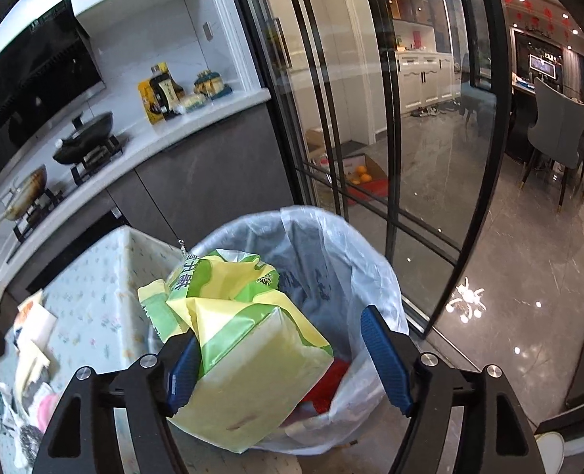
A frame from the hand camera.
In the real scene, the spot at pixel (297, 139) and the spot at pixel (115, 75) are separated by 100.4 cm, point to point.
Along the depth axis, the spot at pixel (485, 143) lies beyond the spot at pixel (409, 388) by 25.3 cm.
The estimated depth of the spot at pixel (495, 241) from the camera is 102.0 cm.
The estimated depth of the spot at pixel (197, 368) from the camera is 8.1 cm.
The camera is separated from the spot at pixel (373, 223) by 78.8 cm.
